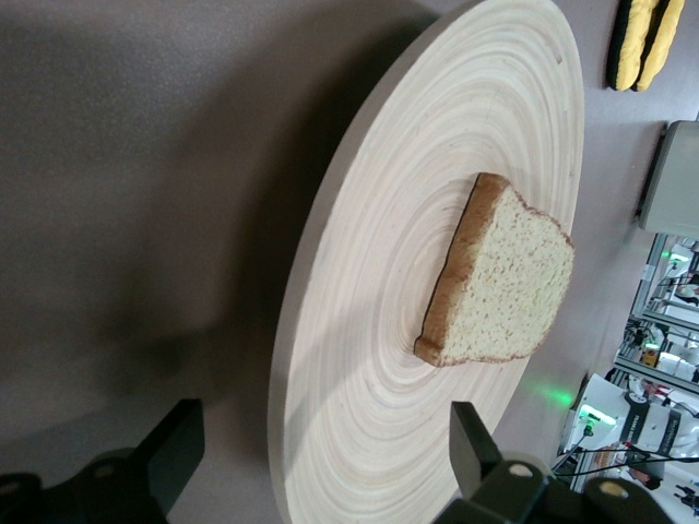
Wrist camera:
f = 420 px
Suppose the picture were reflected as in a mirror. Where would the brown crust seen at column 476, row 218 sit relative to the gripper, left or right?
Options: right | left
left
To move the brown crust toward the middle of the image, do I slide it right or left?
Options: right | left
left
